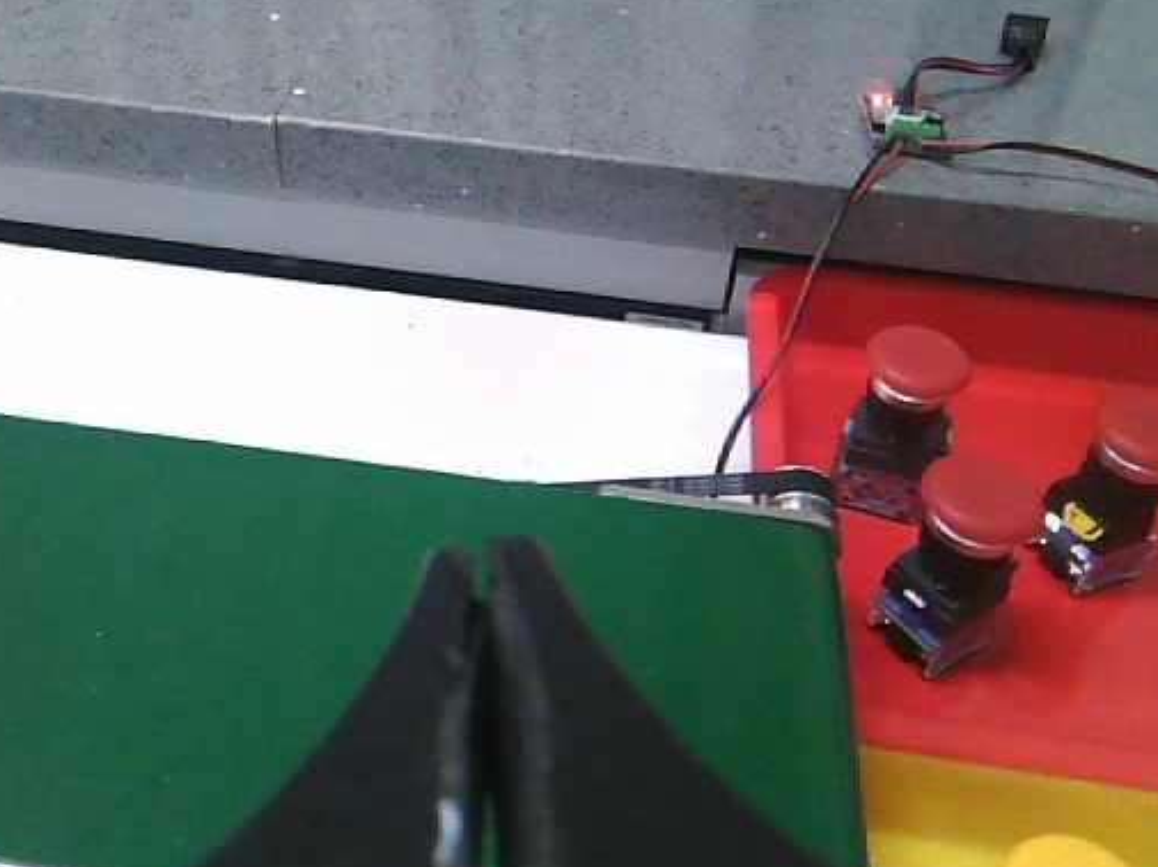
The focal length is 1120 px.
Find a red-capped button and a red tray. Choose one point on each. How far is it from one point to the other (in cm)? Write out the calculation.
Red-capped button: pixel (918, 363), depth ≈ 41.9 cm
Red tray: pixel (1094, 689), depth ≈ 39.8 cm
Gap across the image ≈ 12.6 cm
Depth gap = 41.9 - 39.8 = 2.1 cm
Straight-line distance = √(gap across the image² + depth gap²) = √(12.6² + 2.1²) = 12.8 cm
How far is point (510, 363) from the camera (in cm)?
53.4
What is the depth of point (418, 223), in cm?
55.4
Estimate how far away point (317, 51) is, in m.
0.573
